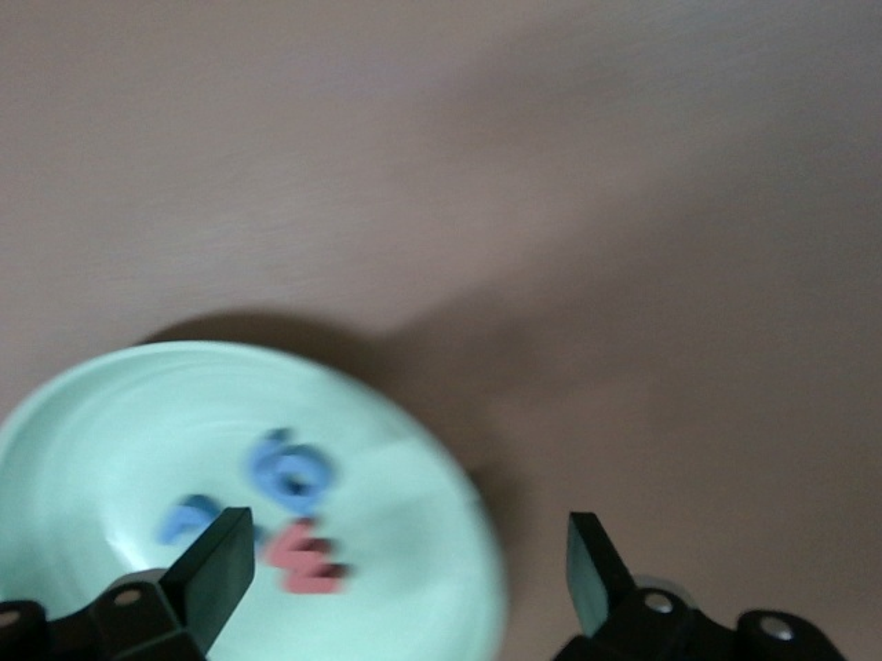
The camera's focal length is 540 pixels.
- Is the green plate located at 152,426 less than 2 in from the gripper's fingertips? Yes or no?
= no
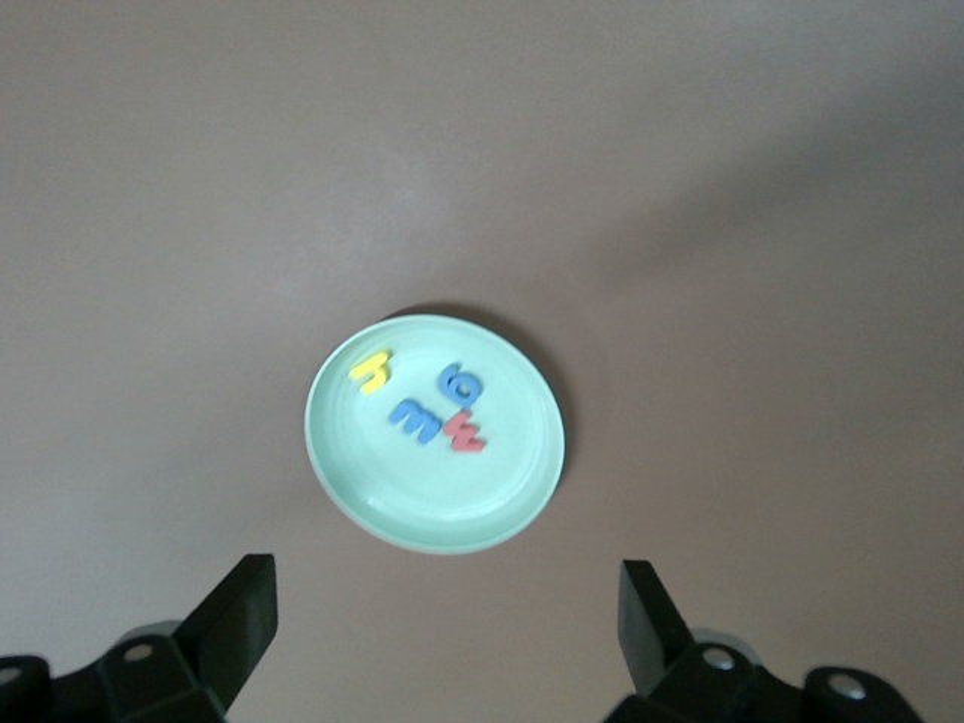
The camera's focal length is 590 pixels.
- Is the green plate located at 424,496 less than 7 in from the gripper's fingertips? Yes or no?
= no
